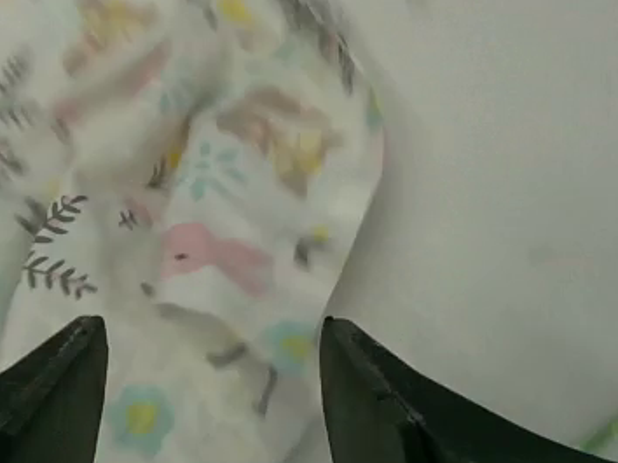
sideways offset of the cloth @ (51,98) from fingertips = left by 0.084 meters
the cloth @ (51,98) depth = 0.357 meters
